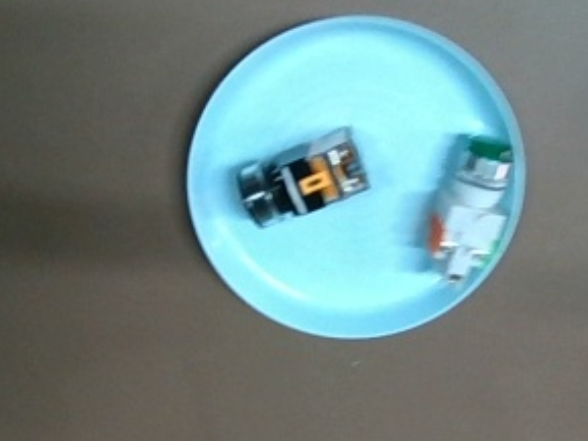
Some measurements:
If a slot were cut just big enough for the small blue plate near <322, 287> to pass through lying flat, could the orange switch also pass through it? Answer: yes
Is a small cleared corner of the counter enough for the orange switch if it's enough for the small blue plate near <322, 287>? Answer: yes
